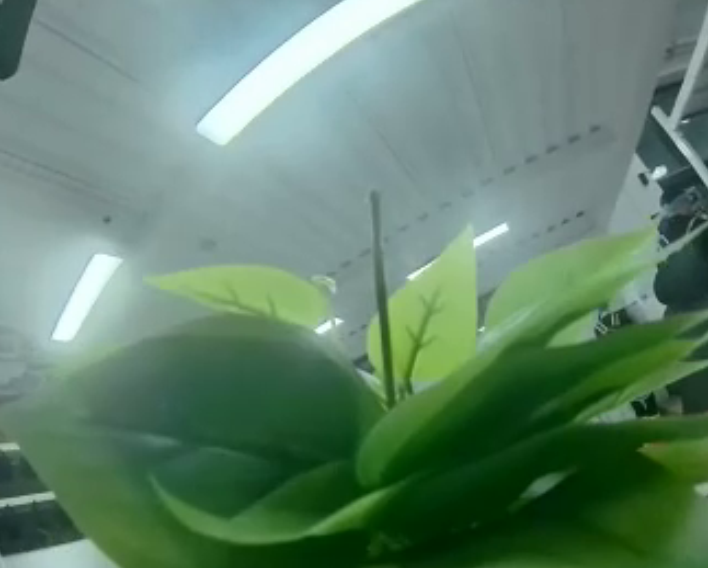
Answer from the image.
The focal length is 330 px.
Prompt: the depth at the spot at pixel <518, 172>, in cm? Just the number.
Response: 299.4

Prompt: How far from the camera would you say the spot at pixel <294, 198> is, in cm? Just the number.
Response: 261.9

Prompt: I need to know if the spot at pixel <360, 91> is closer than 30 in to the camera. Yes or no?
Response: No.

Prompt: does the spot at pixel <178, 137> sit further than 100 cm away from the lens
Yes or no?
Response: Yes.

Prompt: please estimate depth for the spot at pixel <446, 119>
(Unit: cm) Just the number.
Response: 230.3

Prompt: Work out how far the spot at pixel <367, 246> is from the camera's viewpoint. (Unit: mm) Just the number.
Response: 3478

